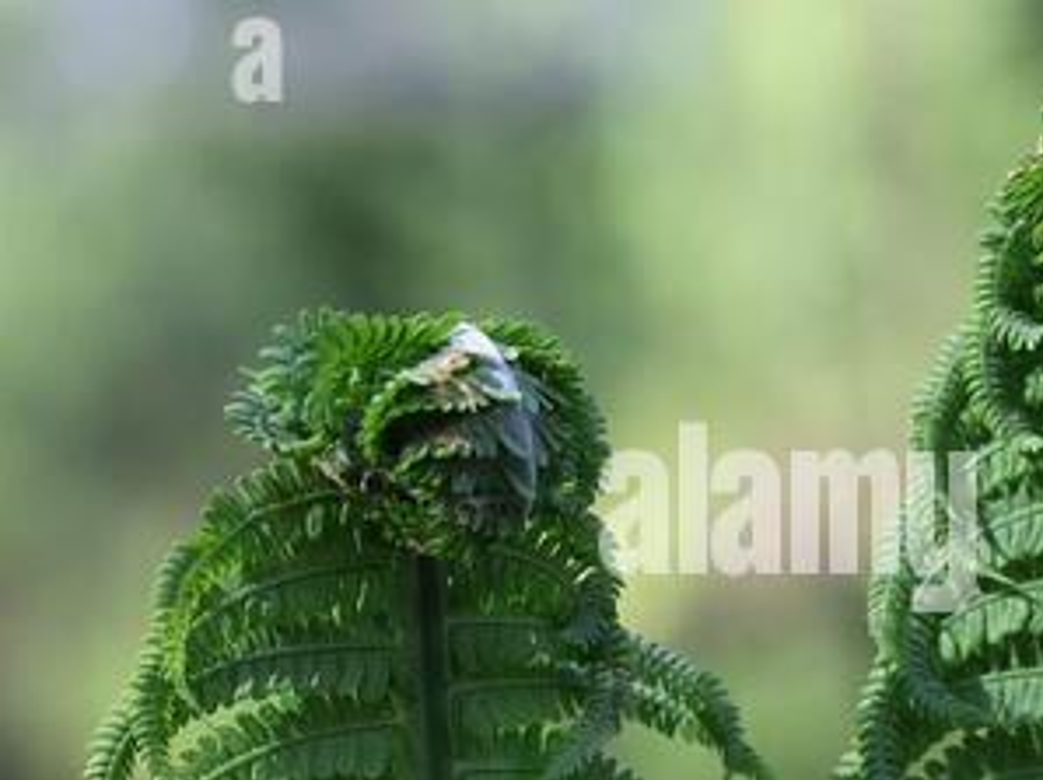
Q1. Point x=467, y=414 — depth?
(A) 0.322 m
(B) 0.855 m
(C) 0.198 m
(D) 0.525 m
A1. (D) 0.525 m

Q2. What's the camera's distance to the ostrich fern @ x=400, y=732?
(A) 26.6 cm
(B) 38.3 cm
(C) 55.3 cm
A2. (C) 55.3 cm

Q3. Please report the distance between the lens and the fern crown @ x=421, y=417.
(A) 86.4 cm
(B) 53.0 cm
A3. (B) 53.0 cm

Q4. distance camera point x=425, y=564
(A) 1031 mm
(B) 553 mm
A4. (B) 553 mm

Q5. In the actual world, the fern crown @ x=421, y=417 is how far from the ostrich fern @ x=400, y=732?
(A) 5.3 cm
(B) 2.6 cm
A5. (A) 5.3 cm

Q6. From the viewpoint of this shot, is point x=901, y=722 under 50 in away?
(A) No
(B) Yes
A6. (B) Yes

